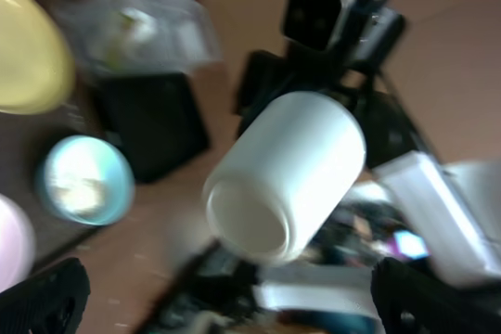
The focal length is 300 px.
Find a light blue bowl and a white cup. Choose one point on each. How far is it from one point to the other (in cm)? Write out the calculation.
Light blue bowl: at (76, 147), depth ≈ 41.2 cm
White cup: at (280, 181), depth ≈ 13.4 cm
Offset across the image ≈ 23.2 cm
Depth offset = 41.2 - 13.4 = 27.8 cm
Straight-line distance = √(offset across the image² + depth offset²) = √(23.2² + 27.8²) = 36.2 cm
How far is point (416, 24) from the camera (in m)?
0.684
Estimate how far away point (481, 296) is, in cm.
32.3
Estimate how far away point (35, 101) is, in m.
0.395
